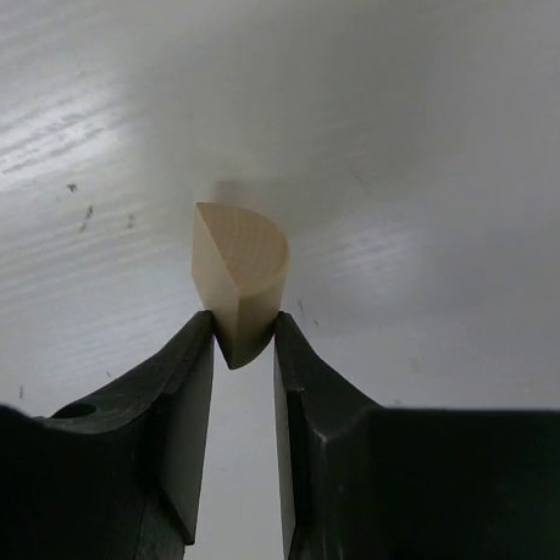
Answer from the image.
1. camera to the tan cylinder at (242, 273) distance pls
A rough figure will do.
The tan cylinder at (242, 273) sits about 5 in away.
